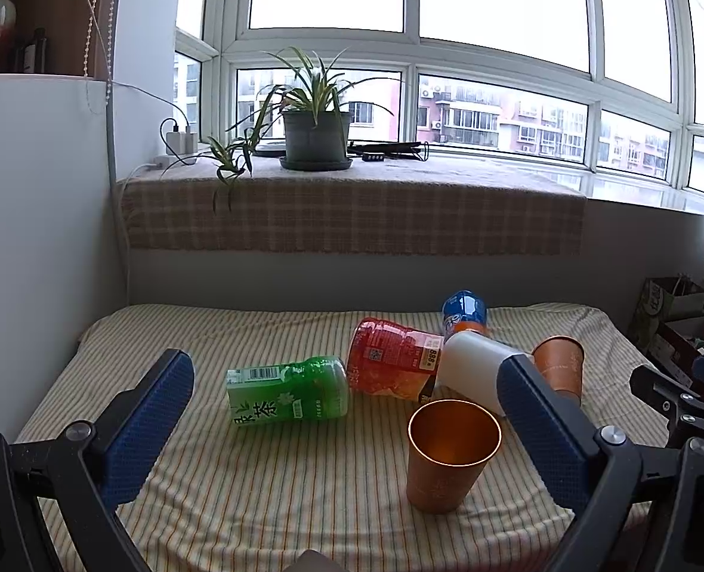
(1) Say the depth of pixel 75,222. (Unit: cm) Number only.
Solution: 46.4
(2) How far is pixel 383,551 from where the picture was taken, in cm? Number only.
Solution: 22.7
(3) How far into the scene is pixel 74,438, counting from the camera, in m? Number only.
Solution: 0.063
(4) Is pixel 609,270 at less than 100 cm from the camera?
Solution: Yes.
